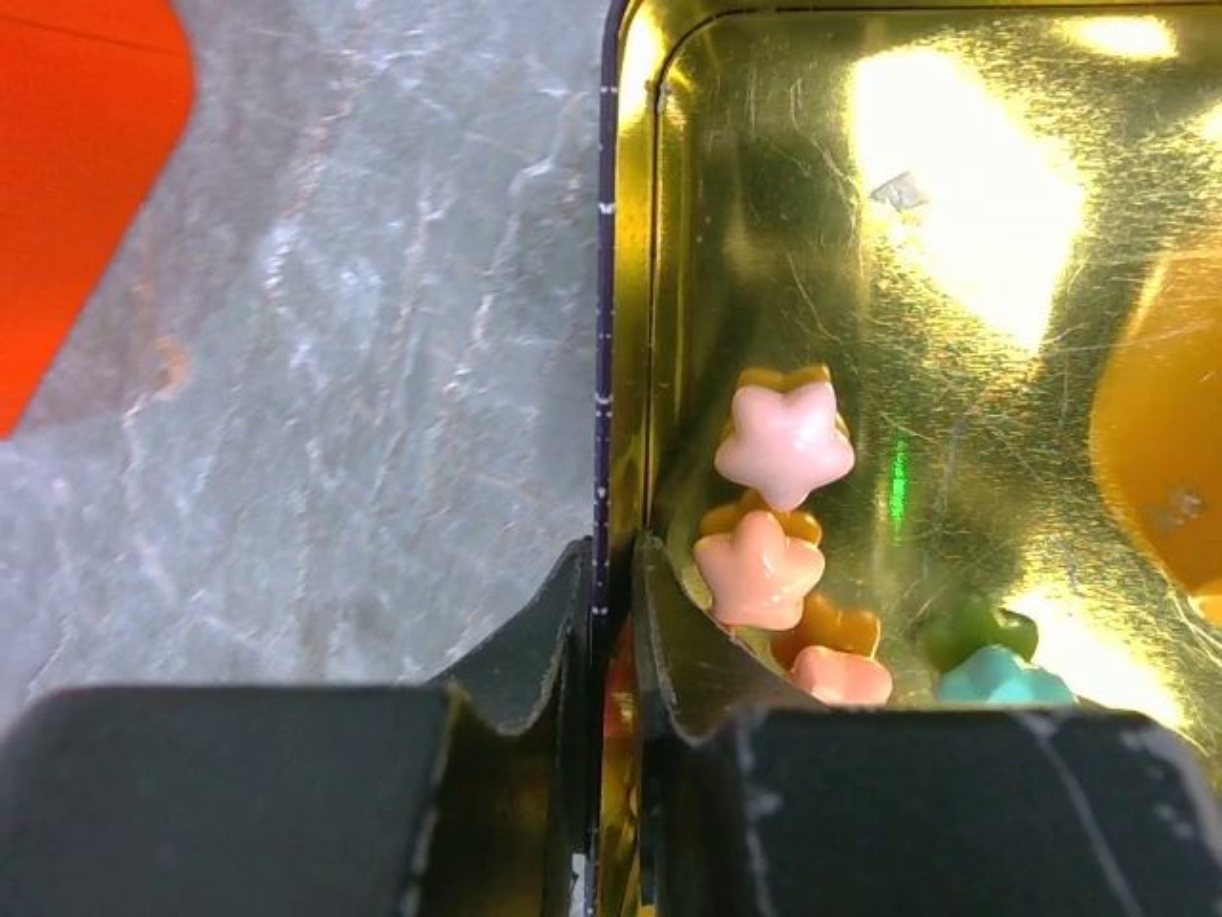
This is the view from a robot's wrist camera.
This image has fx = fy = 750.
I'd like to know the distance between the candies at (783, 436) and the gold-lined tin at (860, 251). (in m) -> 0.039
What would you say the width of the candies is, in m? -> 0.027
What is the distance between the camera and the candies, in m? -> 0.147
